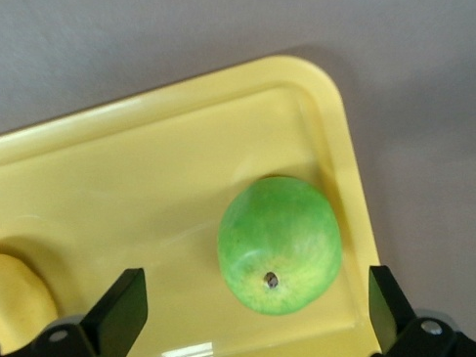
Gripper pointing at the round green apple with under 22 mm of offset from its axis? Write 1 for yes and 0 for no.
1
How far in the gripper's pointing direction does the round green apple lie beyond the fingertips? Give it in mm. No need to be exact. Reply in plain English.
Still 46 mm.
